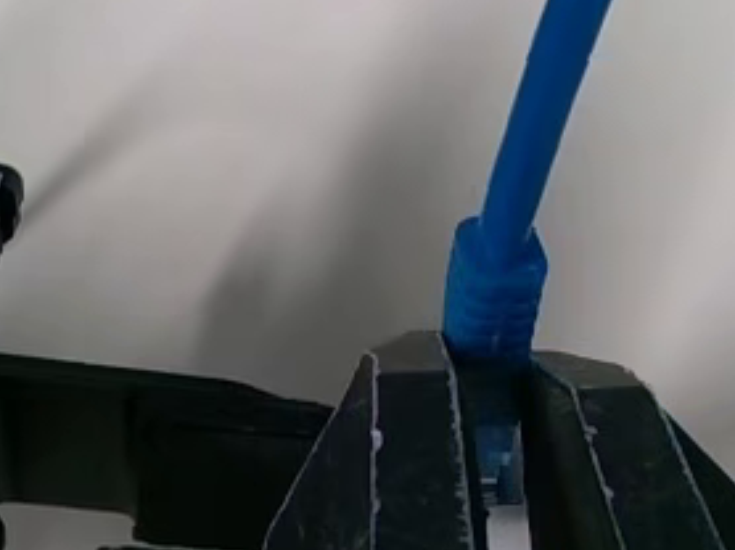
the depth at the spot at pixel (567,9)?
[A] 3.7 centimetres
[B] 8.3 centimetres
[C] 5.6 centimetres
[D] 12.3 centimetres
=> [B]
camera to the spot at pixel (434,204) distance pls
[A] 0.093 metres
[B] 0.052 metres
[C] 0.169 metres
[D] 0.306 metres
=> [C]
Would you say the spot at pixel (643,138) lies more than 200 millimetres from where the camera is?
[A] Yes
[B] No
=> [B]
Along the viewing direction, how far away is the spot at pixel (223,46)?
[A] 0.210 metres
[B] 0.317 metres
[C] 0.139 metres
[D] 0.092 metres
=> [A]
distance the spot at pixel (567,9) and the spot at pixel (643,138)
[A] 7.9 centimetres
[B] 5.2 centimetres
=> [A]
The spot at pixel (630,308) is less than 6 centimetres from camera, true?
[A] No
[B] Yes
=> [A]
